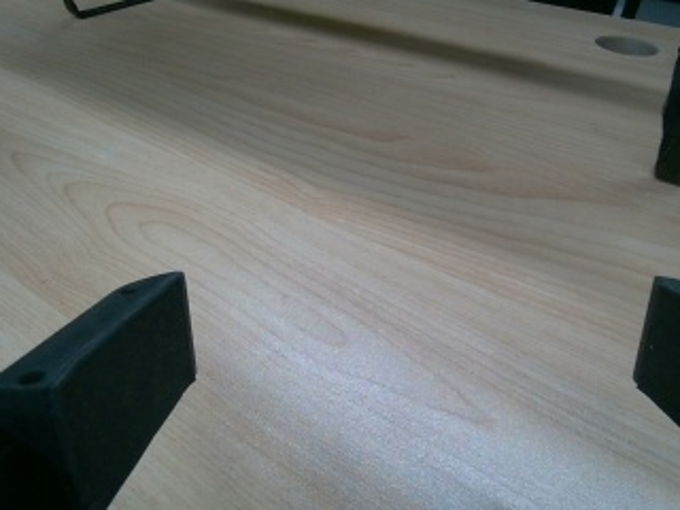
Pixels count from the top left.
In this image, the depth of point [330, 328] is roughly 20.3 centimetres.
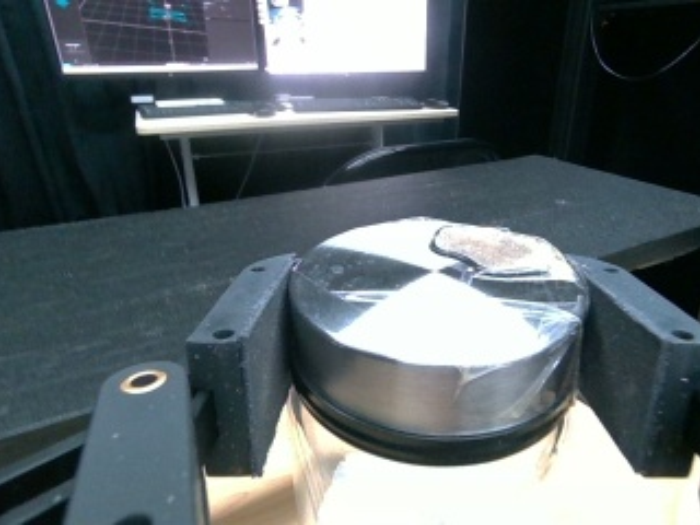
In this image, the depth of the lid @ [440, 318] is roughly 7.7 centimetres.
